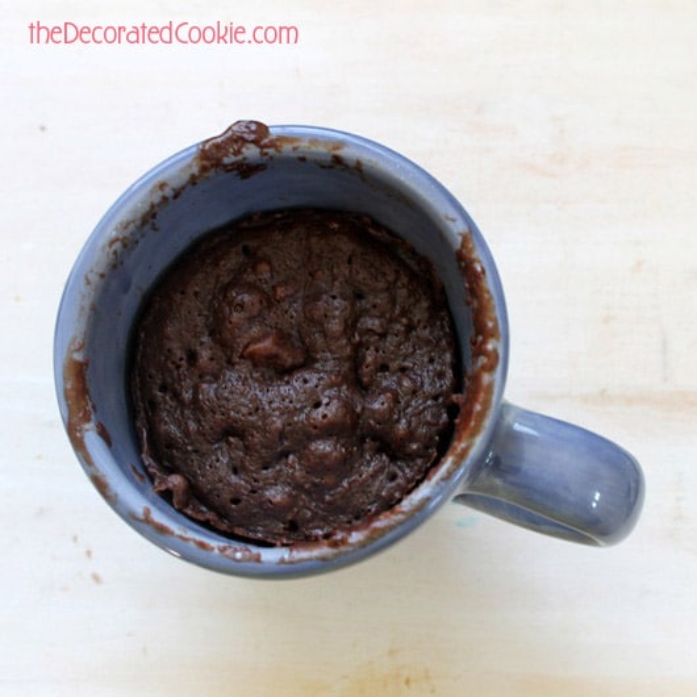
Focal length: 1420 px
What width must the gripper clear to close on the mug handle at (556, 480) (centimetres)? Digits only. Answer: 2.2
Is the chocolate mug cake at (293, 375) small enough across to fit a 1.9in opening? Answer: no
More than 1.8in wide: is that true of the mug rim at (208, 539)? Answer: yes
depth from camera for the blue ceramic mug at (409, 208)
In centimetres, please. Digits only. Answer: 29.3
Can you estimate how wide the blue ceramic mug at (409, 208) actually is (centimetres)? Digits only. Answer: 9.1
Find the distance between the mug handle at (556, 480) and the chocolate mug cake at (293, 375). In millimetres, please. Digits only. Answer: 61
